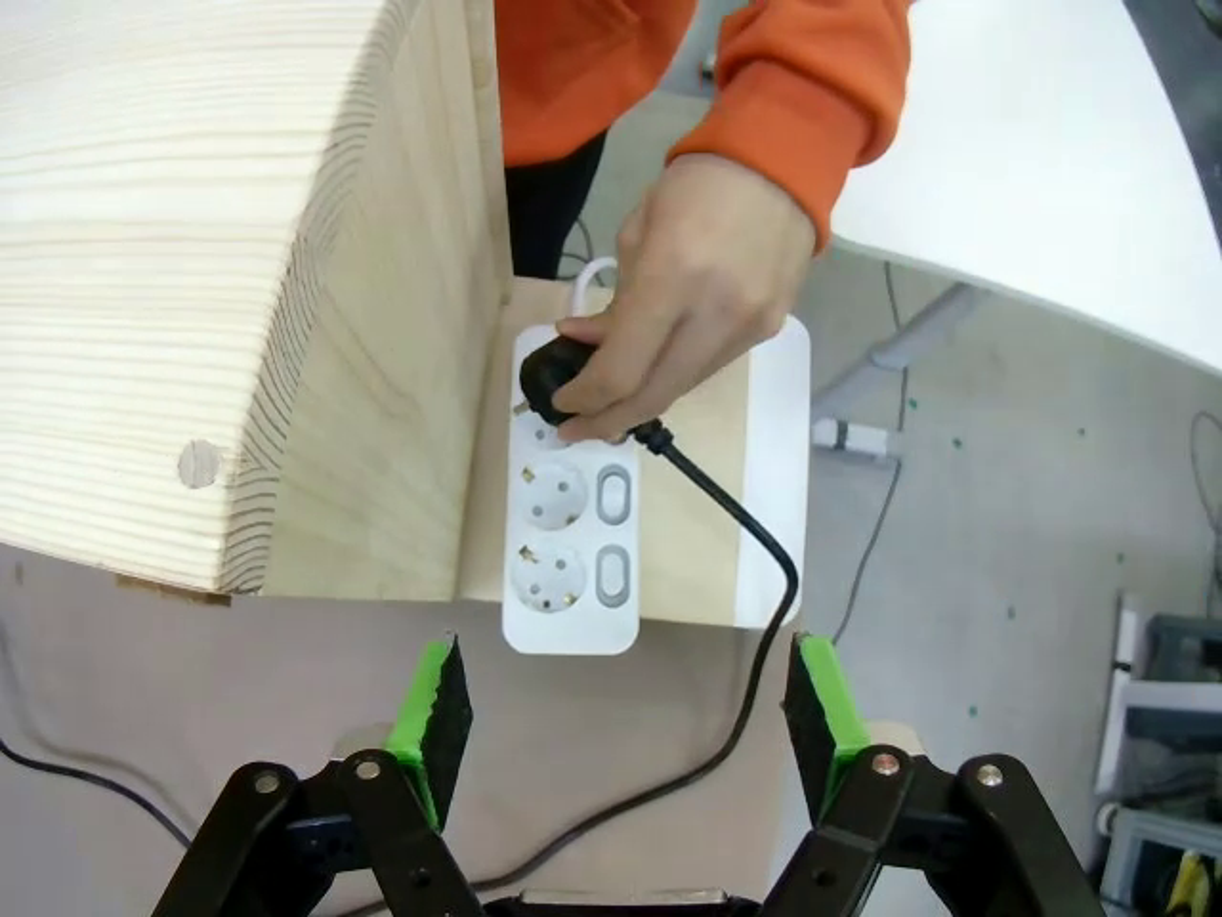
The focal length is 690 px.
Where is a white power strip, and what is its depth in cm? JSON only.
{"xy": [575, 554], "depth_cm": 34.6}
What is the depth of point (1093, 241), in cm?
55.8
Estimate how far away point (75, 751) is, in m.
0.368
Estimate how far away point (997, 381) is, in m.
1.509
